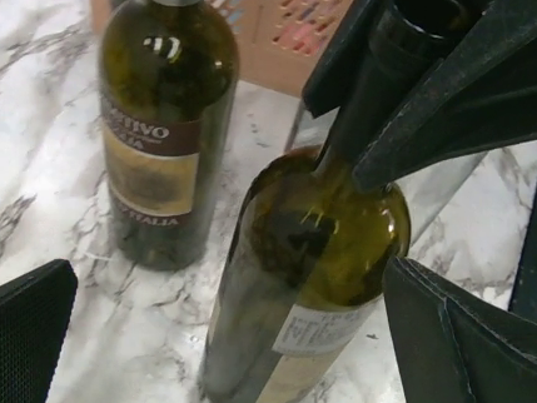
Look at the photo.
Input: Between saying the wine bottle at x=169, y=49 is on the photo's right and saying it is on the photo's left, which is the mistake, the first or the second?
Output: the first
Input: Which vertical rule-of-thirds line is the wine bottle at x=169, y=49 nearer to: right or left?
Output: left
